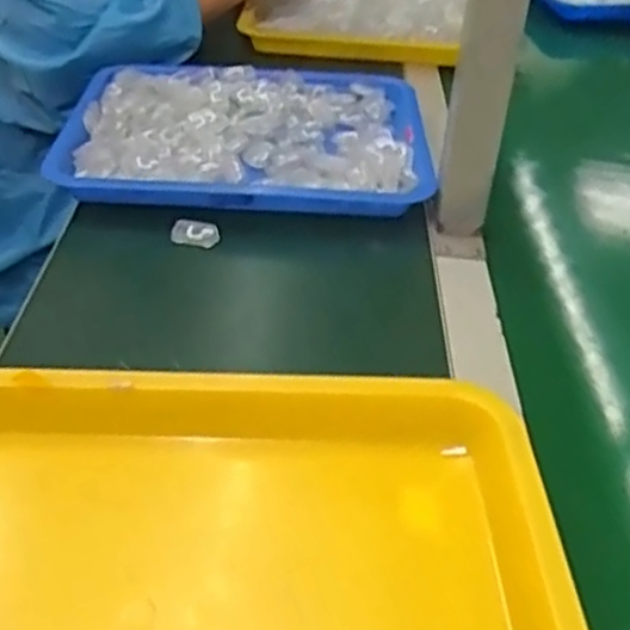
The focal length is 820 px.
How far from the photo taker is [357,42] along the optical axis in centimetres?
94.2

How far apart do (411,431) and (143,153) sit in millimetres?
391

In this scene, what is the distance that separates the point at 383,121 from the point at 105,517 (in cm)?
48.6

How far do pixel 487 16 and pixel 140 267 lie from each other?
12.89 inches

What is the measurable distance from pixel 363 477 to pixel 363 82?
1.625ft

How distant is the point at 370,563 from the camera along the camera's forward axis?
49.2 centimetres

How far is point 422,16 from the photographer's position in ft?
3.192

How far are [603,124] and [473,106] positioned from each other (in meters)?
0.673

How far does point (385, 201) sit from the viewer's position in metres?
0.669

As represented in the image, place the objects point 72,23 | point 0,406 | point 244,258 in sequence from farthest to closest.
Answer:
point 72,23 → point 244,258 → point 0,406

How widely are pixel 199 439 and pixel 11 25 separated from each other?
2.172 feet

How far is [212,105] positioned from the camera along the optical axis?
0.789 meters

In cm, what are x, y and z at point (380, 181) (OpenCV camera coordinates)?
(5.5, -11.2, 68.6)

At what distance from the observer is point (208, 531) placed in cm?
50.1

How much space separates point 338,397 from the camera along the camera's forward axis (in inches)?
18.59

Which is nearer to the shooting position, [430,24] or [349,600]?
[349,600]

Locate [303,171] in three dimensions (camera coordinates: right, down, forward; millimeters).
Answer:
(-10, -127, 722)

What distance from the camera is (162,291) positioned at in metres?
0.673

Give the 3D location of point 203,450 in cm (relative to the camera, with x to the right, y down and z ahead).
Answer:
(-6.4, 7.7, 47.8)

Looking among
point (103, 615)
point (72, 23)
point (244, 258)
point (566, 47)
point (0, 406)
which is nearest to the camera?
point (0, 406)

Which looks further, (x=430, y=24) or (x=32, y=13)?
(x=430, y=24)

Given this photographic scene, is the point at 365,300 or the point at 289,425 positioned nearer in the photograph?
the point at 289,425

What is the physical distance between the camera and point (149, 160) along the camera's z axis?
0.706 m
